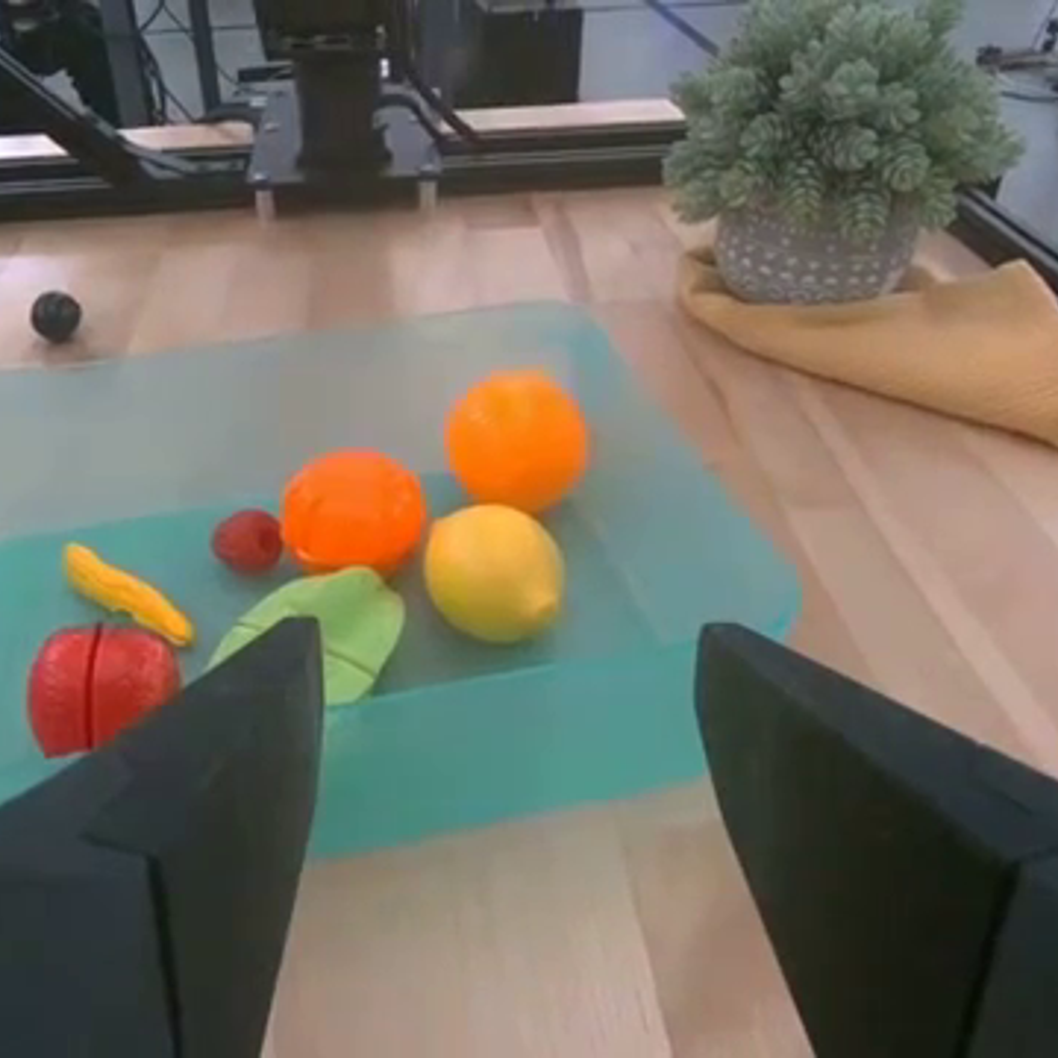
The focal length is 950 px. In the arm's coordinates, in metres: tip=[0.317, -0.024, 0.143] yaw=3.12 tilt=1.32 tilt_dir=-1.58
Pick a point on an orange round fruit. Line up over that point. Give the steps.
Orange round fruit: at (515, 421)
Where the gripper would land: below the picture
Offset right in the picture ~ 0.020 m
Offset up in the picture ~ 0.221 m
Picture right, in the arm's axes = (cos(yaw), sin(yaw)) = (cos(3.12), sin(3.12)) = (-1.000, 0.022)
Picture up, in the arm's axes = (-sin(yaw), cos(yaw)) = (-0.022, -1.000)
Move = offset right * picture right + offset up * picture up = 0.020 * (-1.000, 0.022) + 0.221 * (-0.022, -1.000) = (-0.025, -0.221) m
Goal = tip + move = (0.317, -0.024) + (-0.025, -0.221) = (0.292, -0.245) m
Length of the move = sqrt((-0.025)**2 + (-0.221)**2) = 0.222 m
Already lined up (within 0.02 m)? 0.222 >= 0.02, so no
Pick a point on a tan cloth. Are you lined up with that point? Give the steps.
Tan cloth: at (971, 348)
Where the gripper would land: below the picture
Offset right in the picture ~ 0.227 m
Offset up in the picture ~ 0.306 m
Picture right, in the arm's axes = (cos(yaw), sin(yaw)) = (cos(3.12), sin(3.12)) = (-1.000, 0.022)
Picture up, in the arm's axes = (-sin(yaw), cos(yaw)) = (-0.022, -1.000)
Move = offset right * picture right + offset up * picture up = 0.227 * (-1.000, 0.022) + 0.306 * (-0.022, -1.000) = (-0.234, -0.301) m
Goal = tip + move = (0.317, -0.024) + (-0.234, -0.301) = (0.083, -0.325) m
Length of the move = sqrt((-0.234)**2 + (-0.301)**2) = 0.381 m
Lined up (within 0.02 m)? 0.381 >= 0.02, so no
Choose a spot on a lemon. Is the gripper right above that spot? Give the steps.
Lemon: at (495, 559)
Where the gripper would land: below the picture
Offset right in the picture ~ 0.009 m
Offset up in the picture ~ 0.158 m
Picture right, in the arm's axes = (cos(yaw), sin(yaw)) = (cos(3.12), sin(3.12)) = (-1.000, 0.022)
Picture up, in the arm's axes = (-sin(yaw), cos(yaw)) = (-0.022, -1.000)
Move = offset right * picture right + offset up * picture up = 0.009 * (-1.000, 0.022) + 0.158 * (-0.022, -1.000) = (-0.012, -0.158) m
Goal = tip + move = (0.317, -0.024) + (-0.012, -0.158) = (0.305, -0.182) m
Length of the move = sqrt((-0.012)**2 + (-0.158)**2) = 0.158 m
Lined up (within 0.02 m)? 0.158 >= 0.02, so no
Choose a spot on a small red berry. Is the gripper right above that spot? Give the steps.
Small red berry: at (248, 542)
Where the gripper would land: below the picture
Offset right in the picture ~ -0.077 m
Offset up in the picture ~ 0.197 m
Picture right, in the arm's axes = (cos(yaw), sin(yaw)) = (cos(3.12), sin(3.12)) = (-1.000, 0.022)
Picture up, in the arm's axes = (-sin(yaw), cos(yaw)) = (-0.022, -1.000)
Move = offset right * picture right + offset up * picture up = -0.077 * (-1.000, 0.022) + 0.197 * (-0.022, -1.000) = (0.073, -0.199) m
Goal = tip + move = (0.317, -0.024) + (0.073, -0.199) = (0.390, -0.223) m
Length of the move = sqrt(0.073**2 + (-0.199)**2) = 0.212 m
Lined up (within 0.02 m)? 0.212 >= 0.02, so no
